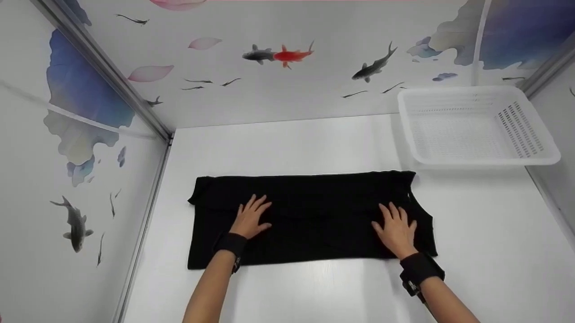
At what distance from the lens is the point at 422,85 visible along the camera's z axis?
722mm

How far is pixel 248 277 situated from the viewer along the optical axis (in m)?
0.617

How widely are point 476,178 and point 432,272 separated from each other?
1.231ft

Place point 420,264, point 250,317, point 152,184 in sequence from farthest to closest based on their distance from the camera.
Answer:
point 152,184 > point 250,317 > point 420,264

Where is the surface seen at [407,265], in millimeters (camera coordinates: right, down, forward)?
(255, 214, 489)

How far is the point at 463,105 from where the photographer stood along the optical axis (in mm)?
755

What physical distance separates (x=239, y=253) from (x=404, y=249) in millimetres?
360

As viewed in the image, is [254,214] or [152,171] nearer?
[254,214]

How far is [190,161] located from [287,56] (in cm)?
46.5

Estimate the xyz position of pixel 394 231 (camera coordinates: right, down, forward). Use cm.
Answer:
(26.2, 16.6, 55.9)

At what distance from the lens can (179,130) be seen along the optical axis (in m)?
0.896

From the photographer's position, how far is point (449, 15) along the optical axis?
1.826 feet

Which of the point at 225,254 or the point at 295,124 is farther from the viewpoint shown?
the point at 295,124

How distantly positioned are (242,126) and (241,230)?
431 millimetres

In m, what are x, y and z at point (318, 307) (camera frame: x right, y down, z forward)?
(0.084, 0.349, 0.565)

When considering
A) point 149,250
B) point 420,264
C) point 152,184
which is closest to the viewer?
point 420,264

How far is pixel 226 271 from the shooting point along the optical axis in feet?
1.553

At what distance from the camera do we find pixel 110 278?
65.0 cm

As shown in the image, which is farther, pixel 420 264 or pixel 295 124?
pixel 295 124

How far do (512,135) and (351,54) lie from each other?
537 millimetres

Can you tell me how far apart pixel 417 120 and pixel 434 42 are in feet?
0.766

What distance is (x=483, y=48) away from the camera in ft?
2.050

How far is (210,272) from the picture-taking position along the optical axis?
0.456m
